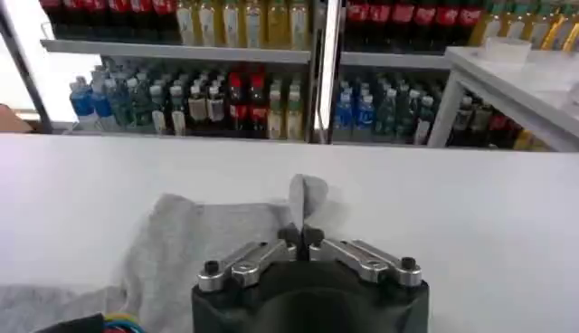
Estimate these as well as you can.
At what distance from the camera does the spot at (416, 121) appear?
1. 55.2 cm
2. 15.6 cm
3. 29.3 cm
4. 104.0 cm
4
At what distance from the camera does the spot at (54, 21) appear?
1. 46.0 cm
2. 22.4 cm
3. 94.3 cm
3
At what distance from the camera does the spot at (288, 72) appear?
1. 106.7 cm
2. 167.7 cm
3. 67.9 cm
1
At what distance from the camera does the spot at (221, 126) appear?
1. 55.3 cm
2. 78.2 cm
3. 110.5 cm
3
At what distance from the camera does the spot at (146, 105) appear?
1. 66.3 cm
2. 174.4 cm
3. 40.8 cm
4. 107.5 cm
4
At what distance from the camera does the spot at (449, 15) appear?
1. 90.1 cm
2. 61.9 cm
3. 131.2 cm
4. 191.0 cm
1
